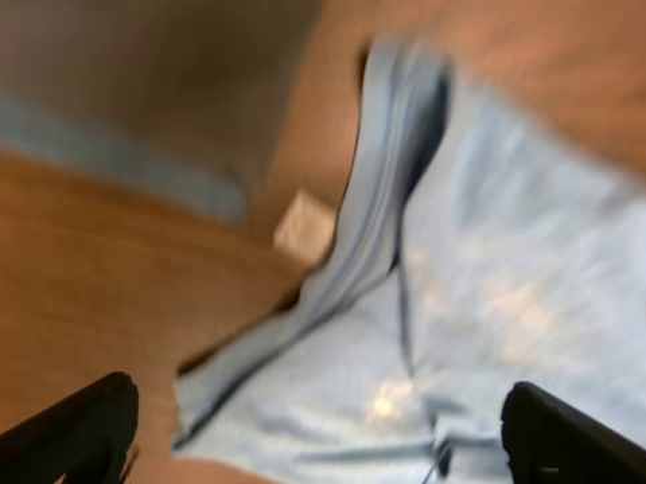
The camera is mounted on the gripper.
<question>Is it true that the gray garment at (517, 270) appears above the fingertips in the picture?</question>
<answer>Yes</answer>
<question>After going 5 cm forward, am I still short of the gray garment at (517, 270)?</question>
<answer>Yes</answer>
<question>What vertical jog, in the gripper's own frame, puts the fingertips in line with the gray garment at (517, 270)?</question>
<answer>Down 3.6 cm</answer>
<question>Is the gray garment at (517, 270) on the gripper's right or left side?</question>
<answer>Right</answer>
